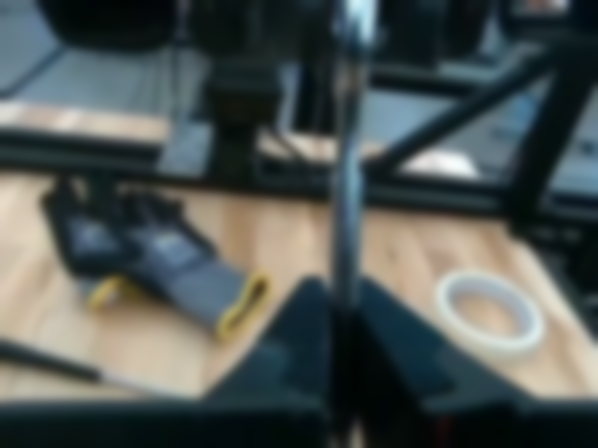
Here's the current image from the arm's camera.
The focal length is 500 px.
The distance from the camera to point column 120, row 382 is 358 mm.
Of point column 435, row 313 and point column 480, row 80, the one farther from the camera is point column 480, row 80.
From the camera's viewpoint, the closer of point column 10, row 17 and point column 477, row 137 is point column 477, row 137.
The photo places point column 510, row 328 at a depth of 466 mm.
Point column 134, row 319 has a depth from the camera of 410 mm.
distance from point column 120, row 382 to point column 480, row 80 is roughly 1014 mm
